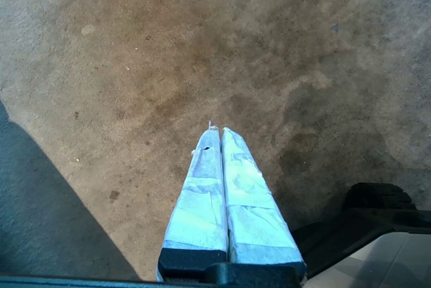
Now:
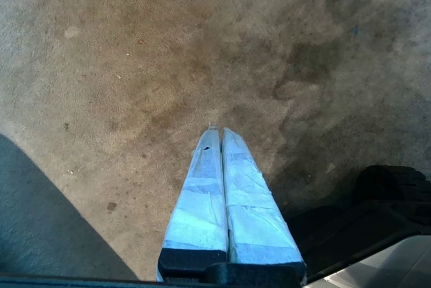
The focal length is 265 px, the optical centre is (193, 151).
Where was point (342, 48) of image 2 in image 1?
[325, 43]
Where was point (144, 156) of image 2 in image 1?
[148, 143]
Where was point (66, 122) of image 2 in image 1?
[76, 111]
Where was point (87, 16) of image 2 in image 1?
[102, 16]
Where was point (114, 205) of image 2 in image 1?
[116, 194]
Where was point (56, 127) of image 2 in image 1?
[67, 115]
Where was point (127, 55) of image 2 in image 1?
[136, 49]
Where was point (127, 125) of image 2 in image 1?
[133, 114]
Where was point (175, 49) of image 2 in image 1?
[179, 44]
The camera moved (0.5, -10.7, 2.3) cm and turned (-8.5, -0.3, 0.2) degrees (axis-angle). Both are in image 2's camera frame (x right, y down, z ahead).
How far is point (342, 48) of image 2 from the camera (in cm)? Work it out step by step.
Match in image 1: (325, 43)
Lens distortion: small
Without the rotation = (325, 43) rotated by (8.5, 0.3, -0.2) degrees = (337, -7)
Parallax in y = -7 - 48 = -55 px
Pixels from centre = -7 - 151 = -158 px
Depth = (focal length * move down - pixels from centre * move ahead) / parallax = (265 * (-10.7) - (-158) * 2.3) / (-55) = (-2835.5 - (-363.4)) / (-55) = -2472.1 / (-55) = 44.9 cm
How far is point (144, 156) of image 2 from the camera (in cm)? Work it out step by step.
Match in image 1: (148, 143)
Lens distortion: small
Without the rotation = (148, 143) rotated by (8.5, 0.3, -0.2) degrees = (149, 103)
Parallax in y = 103 - 156 = -53 px
Pixels from centre = 103 - 151 = -48 px
Depth = (focal length * move down - pixels from centre * move ahead) / parallax = (265 * (-10.7) - (-48) * 2.3) / (-53) = (-2835.5 - (-110.4)) / (-53) = -2725.1 / (-53) = 51.4 cm
